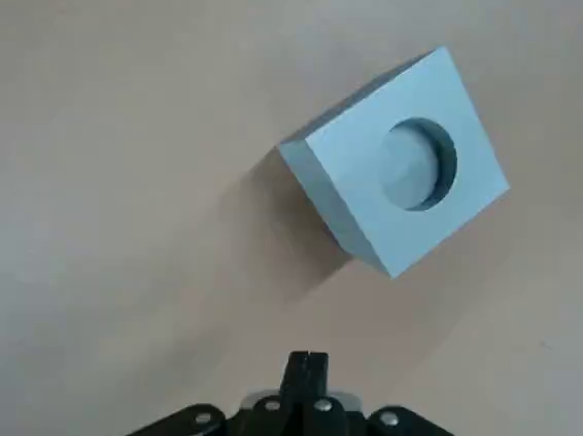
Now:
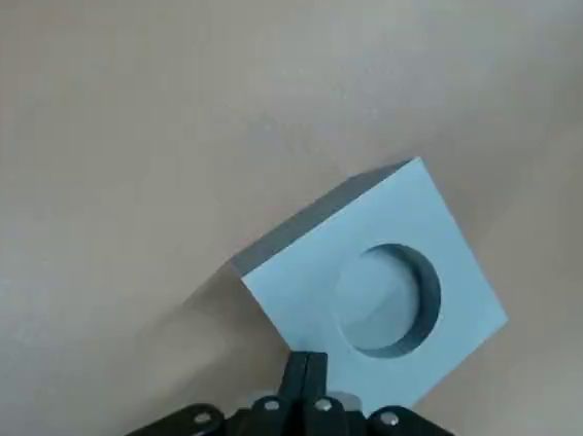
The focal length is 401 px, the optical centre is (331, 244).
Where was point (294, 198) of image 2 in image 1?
[328, 93]
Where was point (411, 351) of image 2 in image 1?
[432, 206]
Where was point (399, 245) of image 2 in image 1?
[423, 120]
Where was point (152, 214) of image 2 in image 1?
[209, 104]
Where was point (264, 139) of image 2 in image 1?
[302, 38]
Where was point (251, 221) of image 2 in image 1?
[292, 113]
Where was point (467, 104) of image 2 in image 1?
[481, 7]
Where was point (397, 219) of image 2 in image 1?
[423, 96]
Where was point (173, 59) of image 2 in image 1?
out of view
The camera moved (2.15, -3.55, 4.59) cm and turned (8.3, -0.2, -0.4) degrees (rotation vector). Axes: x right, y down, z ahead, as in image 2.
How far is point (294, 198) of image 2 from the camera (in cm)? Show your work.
Same point in image 1: (328, 93)
Lens distortion: small
Corrected for the turn = (328, 93) rotated by (-8.3, 0.2, 0.4) degrees = (330, 156)
Parallax in y = 156 - 198 = -42 px
Pixels from centre = 156 - 244 = -88 px
Depth = (focal length · move down - pixels from centre · move ahead) / parallax = (401 · (-3.55) - (-88) · 4.59) / (-42) = (-1423.55 - (-403.92)) / (-42) = -1019.63 / (-42) = 24.3 cm
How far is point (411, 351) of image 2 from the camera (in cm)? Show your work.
Same point in image 1: (432, 206)
Lens distortion: small
Corrected for the turn = (432, 206) rotated by (-8.3, 0.2, 0.4) degrees = (433, 265)
Parallax in y = 265 - 351 = -86 px
Pixels from centre = 265 - 244 = 21 px
Depth = (focal length · move down - pixels from centre · move ahead) / parallax = (401 · (-3.55) - 21 · 4.59) / (-86) = (-1423.55 - 96.39) / (-86) = -1519.94 / (-86) = 17.7 cm
